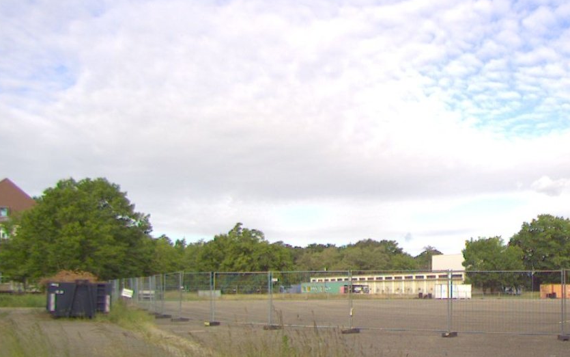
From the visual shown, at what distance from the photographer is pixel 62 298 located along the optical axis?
31.5 metres

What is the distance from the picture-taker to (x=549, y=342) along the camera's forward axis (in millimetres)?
16241

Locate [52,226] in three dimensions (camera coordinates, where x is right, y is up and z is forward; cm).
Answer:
(-2320, -505, 7597)

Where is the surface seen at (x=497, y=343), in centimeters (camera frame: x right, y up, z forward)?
(536, -398, 1616)

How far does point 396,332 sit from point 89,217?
62412 millimetres

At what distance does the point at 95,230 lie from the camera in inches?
3280

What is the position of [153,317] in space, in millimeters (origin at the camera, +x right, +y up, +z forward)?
(-5357, -5694, 29671)

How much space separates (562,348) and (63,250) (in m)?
66.3

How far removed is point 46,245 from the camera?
74885 millimetres

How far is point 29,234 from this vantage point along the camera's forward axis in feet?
251

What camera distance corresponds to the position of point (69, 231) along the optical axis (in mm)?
76876

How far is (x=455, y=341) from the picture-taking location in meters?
16.7

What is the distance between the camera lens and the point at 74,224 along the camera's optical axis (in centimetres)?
7602

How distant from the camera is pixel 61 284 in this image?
31.6m

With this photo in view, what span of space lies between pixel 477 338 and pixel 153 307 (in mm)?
22632

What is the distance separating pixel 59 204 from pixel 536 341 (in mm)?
67305
